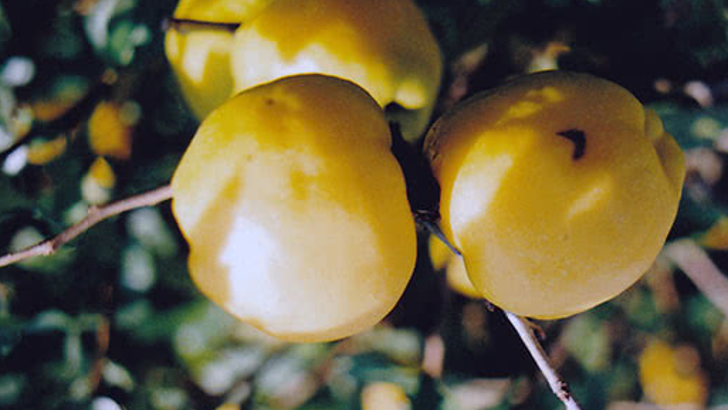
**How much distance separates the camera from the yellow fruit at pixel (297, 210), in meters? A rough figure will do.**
Approximately 0.17 m.

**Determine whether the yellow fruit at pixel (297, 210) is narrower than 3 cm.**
no

